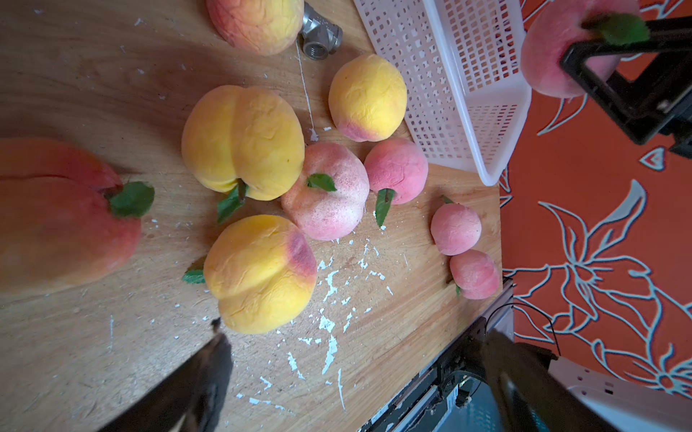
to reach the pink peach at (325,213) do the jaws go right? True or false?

False.

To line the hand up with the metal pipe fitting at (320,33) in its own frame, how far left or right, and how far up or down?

Left by 0.028 metres / up by 0.125 metres.

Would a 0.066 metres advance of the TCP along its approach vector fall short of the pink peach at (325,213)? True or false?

True.

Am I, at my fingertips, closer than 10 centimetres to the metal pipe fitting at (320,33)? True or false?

False.

